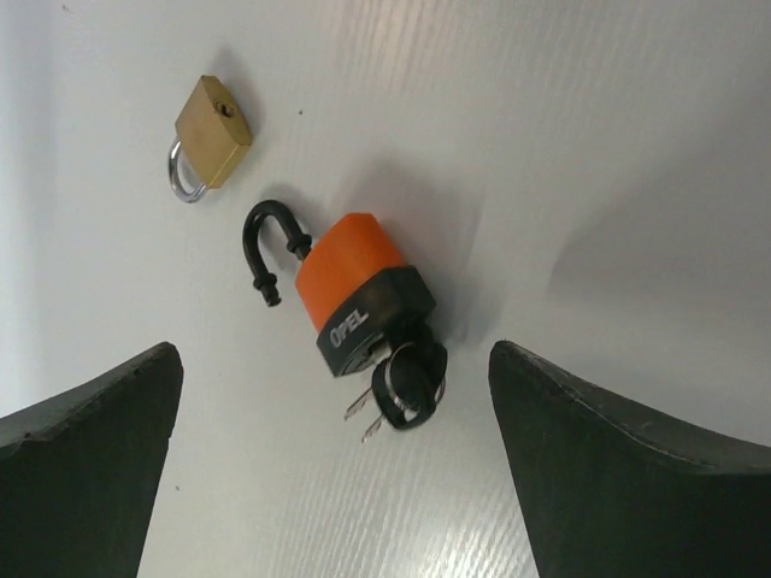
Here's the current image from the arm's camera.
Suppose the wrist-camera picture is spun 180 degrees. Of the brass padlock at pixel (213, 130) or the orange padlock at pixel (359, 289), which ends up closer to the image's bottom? The brass padlock.
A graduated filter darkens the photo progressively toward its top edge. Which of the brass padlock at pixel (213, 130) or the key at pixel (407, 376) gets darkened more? The brass padlock.
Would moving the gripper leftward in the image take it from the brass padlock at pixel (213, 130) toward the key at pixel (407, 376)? No.
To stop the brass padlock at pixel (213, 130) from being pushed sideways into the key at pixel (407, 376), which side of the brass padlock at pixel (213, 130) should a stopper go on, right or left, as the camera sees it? Right.
